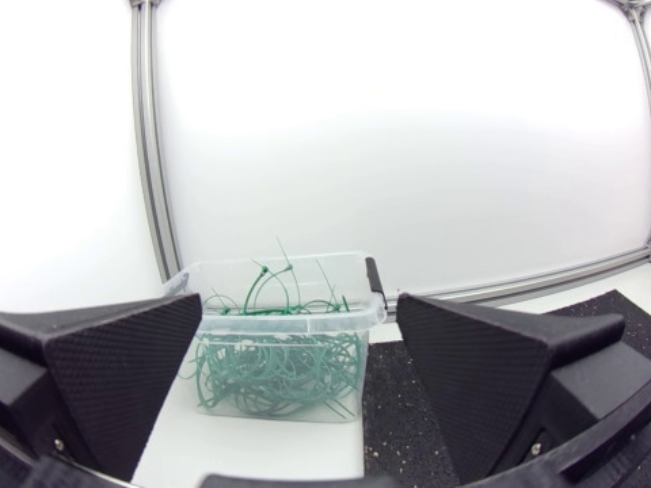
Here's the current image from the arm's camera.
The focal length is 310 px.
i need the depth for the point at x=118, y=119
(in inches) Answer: Somewhere near 17.1in.
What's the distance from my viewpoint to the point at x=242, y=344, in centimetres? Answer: Maybe 30.0cm.
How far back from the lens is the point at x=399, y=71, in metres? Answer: Close to 0.487m.
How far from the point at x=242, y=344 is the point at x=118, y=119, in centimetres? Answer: 45.8cm
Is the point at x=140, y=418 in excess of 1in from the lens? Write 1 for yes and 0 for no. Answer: 1
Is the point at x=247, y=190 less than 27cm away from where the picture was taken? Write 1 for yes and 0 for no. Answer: 0
